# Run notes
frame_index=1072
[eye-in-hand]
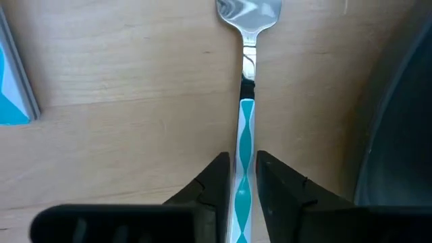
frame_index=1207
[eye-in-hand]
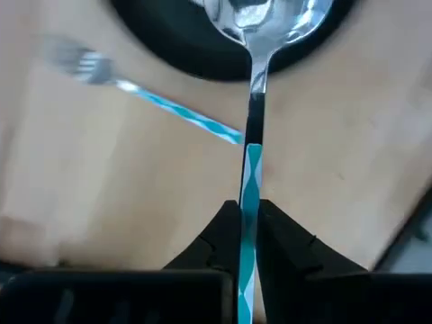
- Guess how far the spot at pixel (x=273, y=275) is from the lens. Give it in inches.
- roughly 2.9 inches
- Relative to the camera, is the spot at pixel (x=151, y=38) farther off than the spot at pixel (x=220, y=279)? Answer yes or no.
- yes
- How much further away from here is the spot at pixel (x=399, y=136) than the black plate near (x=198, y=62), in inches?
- roughly 2.0 inches
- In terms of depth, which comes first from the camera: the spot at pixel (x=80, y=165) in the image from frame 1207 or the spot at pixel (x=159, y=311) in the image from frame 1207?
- the spot at pixel (x=159, y=311) in the image from frame 1207
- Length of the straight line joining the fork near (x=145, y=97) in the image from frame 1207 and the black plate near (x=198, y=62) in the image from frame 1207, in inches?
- roughly 2.5 inches
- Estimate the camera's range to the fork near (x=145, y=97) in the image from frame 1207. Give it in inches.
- roughly 11.7 inches
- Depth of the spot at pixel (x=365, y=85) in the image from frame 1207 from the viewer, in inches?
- roughly 12.5 inches
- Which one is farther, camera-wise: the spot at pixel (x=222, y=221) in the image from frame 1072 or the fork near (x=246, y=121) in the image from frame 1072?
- the fork near (x=246, y=121) in the image from frame 1072
